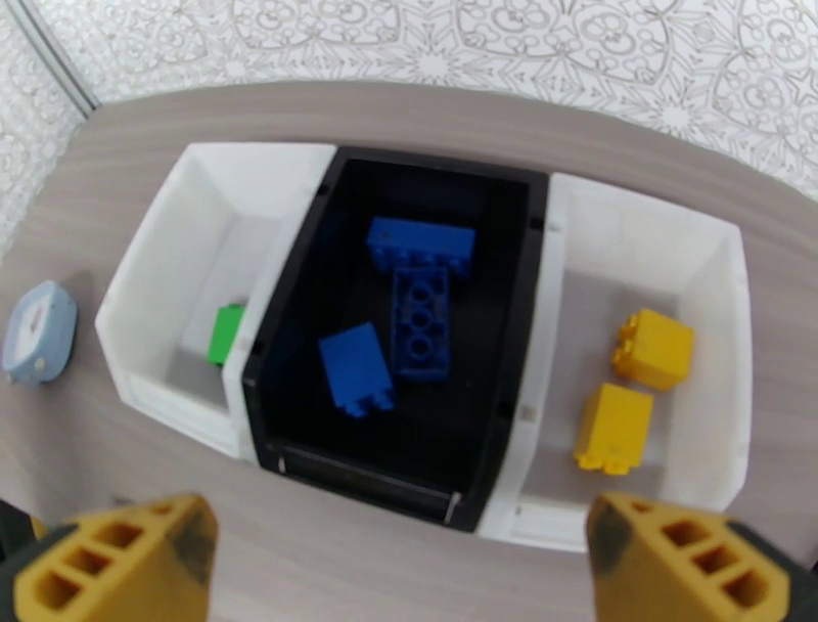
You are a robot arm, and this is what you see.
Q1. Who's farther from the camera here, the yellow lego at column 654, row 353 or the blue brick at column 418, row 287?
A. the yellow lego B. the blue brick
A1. B.

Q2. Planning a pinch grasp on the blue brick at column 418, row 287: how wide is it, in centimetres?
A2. 3.2 cm

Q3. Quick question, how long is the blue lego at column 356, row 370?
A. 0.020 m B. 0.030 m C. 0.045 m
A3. C.

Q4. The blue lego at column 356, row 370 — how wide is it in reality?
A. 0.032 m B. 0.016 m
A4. A.

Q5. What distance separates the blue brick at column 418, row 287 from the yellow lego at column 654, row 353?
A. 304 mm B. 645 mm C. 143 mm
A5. C.

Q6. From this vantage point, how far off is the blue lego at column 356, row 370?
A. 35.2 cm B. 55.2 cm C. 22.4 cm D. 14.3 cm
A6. C.

